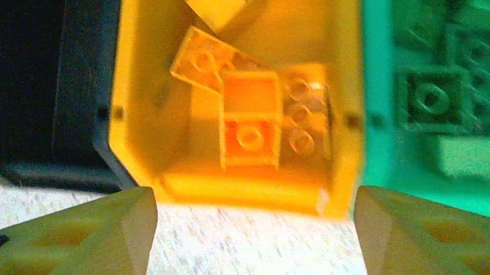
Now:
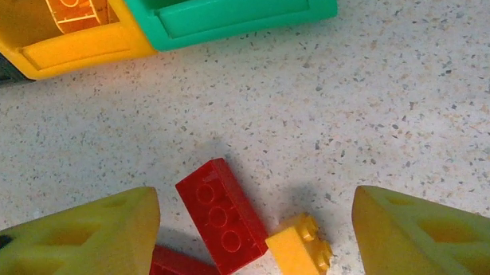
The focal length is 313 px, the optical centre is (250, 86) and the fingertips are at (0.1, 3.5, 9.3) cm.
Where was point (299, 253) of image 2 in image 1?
out of view
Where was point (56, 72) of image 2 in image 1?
[192, 204]
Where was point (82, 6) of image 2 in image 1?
[263, 152]
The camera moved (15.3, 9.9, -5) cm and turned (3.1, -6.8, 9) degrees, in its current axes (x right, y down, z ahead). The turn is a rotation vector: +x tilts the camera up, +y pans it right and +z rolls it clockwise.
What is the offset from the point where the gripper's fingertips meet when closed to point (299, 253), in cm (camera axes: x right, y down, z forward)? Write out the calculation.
In image 1: out of view, so can't triangulate
Depth by eye ≈ 16.5 cm
Right of the camera = (x - centre x) × depth / focal length = (299 - 250) × 16.5 / 313 = 2.6 cm
Down from the camera = (y - centre y) × depth / focal length = (253 - 86) × 16.5 / 313 = 8.8 cm
From the fingertips = (right, down, depth) - fingertips = (2.6, 8.8, 16.5) - (0.1, 3.5, 9.3) = (2.5, 5.3, 7.2) cm
Is that point where the fingertips would close? no
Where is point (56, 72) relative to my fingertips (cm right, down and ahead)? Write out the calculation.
In image 1: (192, 204)
Lens distortion: small
Without the rotation = (192, 204) rotated by (-3.1, 6.8, -9) degrees = (249, 227)
Parallax in x = 249 - 56 = 193 px
Pixels from centre = 249 - 250 = -1 px
Depth = (focal length × move right - pixels from centre × move ahead) / parallax = (313 × 15.3 - (-1) × (-5)) / 193 = (4788.9 - 5) / 193 = 4783.9 / 193 = 24.8 cm
Right of the camera ≈ -15.5 cm
Down from the camera ≈ -1.2 cm
From the fingertips = (right, down, depth) - fingertips = (-15.5, -1.2, 24.8) - (0.1, 3.5, 9.3) = (-15.6, -4.7, 15.5) cm
Is that point where the fingertips would close? no
